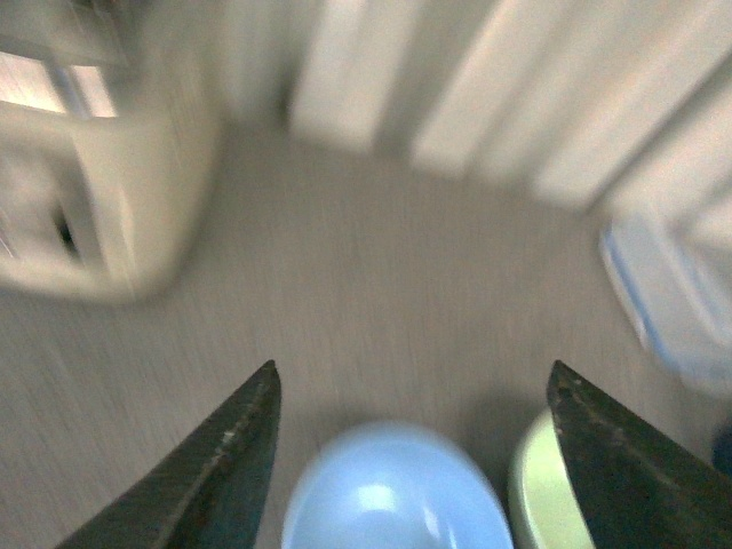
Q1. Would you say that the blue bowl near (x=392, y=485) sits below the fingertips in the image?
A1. yes

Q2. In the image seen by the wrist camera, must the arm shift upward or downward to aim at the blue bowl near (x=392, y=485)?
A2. down

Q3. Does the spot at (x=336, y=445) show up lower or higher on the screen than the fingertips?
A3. lower

